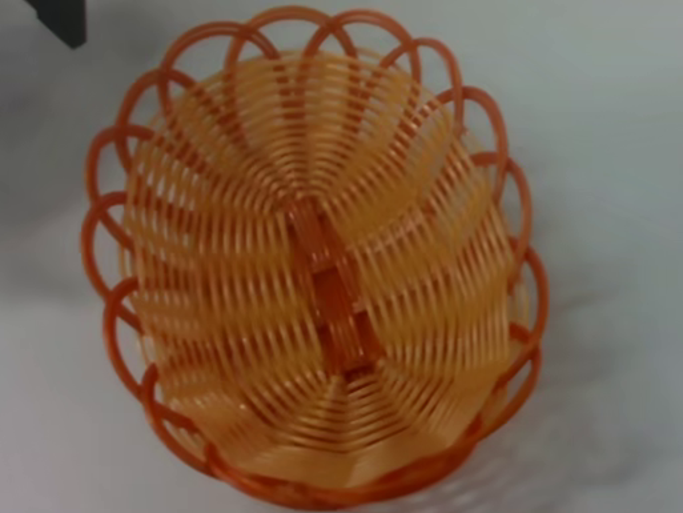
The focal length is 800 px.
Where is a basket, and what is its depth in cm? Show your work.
Location: (325, 300)
Edge pixels: (106, 305), (530, 208)
Span in the image = √((530 − 106)² + (305 − 208)²) = 435 px
Actual span ≈ 12.7 cm
Distance = focal length × actual span / span in the image = 800 × 12.7 / 435 = 23.4 cm
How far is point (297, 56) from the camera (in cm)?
28.1
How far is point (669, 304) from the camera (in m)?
0.26
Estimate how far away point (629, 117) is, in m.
0.30
